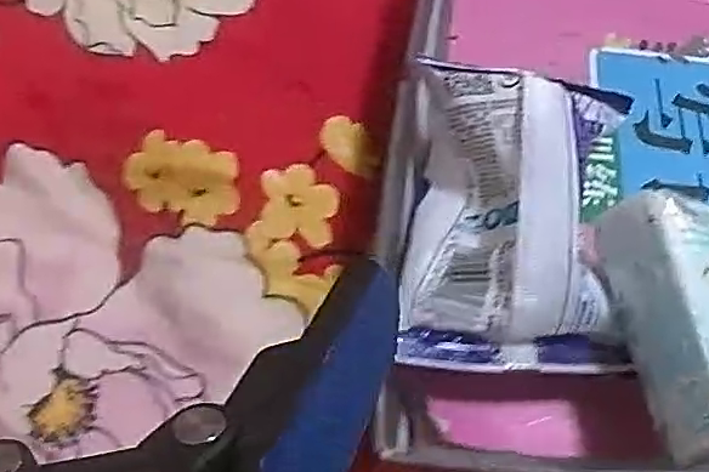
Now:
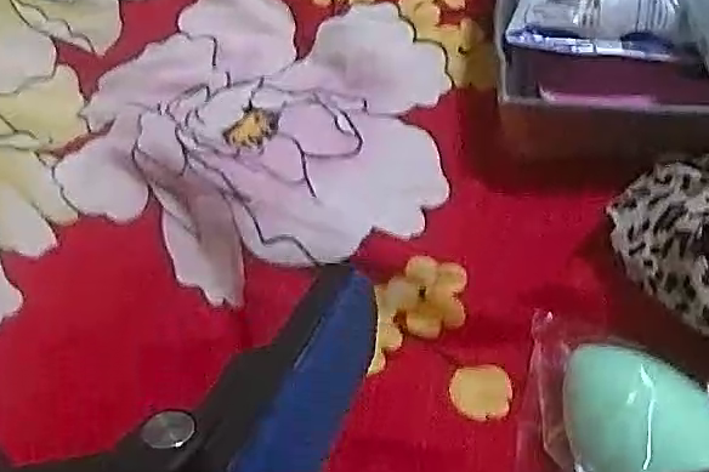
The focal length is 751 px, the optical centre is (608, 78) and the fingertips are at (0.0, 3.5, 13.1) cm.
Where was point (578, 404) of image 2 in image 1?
out of view
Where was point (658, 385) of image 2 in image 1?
out of view
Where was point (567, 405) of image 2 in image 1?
out of view
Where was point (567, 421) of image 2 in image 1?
out of view
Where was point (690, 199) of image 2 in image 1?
out of view
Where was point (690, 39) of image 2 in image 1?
[625, 343]
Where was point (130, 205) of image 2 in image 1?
out of view
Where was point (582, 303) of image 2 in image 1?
out of view
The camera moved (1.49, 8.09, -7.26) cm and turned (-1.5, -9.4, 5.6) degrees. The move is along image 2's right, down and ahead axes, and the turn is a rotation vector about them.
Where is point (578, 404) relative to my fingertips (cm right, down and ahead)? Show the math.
In image 1: out of view, so can't triangulate
Estimated depth: about 18.4 cm
Right of the camera: about -0.8 cm
Down from the camera: about 8.6 cm
Offset = (right, down, depth) - fingertips = (-0.8, 8.6, 18.4) - (0.0, 3.5, 13.1) = (-0.8, 5.1, 5.3) cm
Between the fingers? no
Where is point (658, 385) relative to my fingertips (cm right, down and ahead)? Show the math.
In image 1: out of view, so can't triangulate
Estimated depth: about 18.5 cm
Right of the camera: about 1.3 cm
Down from the camera: about 8.0 cm
Offset = (right, down, depth) - fingertips = (1.3, 8.0, 18.5) - (0.0, 3.5, 13.1) = (1.3, 4.5, 5.4) cm
Between the fingers? no
